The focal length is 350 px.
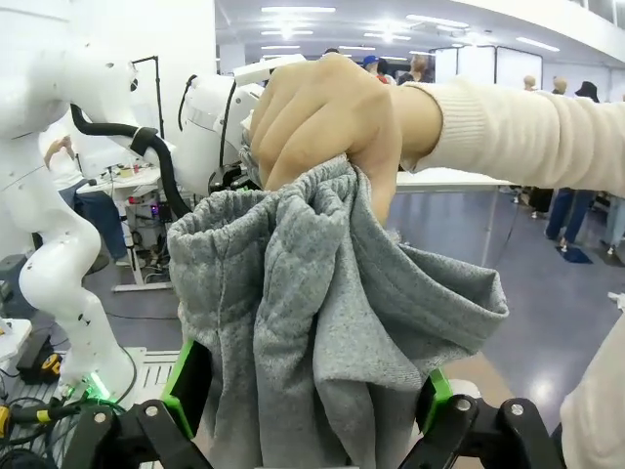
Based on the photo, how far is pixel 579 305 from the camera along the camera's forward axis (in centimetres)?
203.7

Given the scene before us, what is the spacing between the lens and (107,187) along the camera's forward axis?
6.553 feet

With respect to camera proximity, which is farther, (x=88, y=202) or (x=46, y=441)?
(x=88, y=202)

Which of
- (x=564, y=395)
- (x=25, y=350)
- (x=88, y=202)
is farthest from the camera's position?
(x=88, y=202)

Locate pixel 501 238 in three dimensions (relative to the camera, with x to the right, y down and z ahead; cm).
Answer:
(179.3, -6.0, 303.3)

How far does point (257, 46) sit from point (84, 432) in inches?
283.45

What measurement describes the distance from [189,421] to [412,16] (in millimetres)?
6048

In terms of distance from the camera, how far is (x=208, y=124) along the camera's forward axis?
402mm

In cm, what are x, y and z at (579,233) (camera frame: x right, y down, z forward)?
(289.9, -13.2, 306.7)

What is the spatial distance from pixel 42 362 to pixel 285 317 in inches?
38.13

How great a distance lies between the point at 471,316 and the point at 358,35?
668.2 cm

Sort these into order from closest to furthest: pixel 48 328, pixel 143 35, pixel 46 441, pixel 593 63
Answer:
pixel 46 441
pixel 48 328
pixel 143 35
pixel 593 63

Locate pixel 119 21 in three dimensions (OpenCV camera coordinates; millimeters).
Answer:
(-2137, -2475, 2949)

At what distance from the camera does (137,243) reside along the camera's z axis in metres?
2.411

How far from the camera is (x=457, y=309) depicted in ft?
0.353

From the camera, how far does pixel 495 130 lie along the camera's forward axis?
0.252 metres

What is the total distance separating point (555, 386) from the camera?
147.1cm

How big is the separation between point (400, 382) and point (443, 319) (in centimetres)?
2.6

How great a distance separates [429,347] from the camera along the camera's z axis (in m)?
0.116

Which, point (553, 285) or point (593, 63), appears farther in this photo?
point (593, 63)

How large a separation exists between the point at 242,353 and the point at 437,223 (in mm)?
3597

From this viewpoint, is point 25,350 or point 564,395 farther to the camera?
point 564,395

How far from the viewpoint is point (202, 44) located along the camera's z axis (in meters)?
3.384
